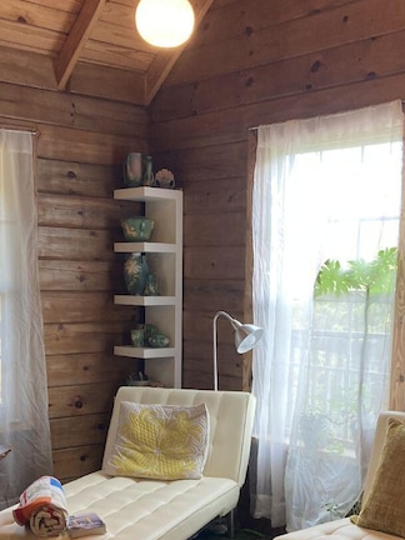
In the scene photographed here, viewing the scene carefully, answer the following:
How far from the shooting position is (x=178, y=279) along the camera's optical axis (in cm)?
512

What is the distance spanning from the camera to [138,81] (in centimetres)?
544

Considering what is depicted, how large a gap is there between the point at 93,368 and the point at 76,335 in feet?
0.75

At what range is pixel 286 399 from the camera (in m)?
4.42

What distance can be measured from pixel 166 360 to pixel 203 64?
1729 millimetres

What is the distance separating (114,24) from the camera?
16.5ft

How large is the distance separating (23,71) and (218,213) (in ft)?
4.26

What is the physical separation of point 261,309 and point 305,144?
2.85ft

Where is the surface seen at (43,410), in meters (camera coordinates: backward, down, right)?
(-4.81, 0.79, -0.89)

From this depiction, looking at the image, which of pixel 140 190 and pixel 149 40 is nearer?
pixel 149 40

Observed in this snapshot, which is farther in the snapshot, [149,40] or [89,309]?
[89,309]

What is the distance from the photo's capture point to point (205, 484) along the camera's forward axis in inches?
158

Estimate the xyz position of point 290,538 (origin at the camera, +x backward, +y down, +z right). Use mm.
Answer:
(-3214, 1029, 337)

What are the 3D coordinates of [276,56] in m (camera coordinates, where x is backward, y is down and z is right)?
(-4.65, -1.10, 0.39)

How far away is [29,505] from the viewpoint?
3.32m

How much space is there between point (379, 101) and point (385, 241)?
653mm

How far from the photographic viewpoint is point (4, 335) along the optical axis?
15.6 ft

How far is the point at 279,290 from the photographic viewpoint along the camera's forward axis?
176 inches

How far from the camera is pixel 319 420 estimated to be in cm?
420

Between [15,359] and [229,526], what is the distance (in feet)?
4.87

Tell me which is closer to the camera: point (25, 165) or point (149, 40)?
point (149, 40)
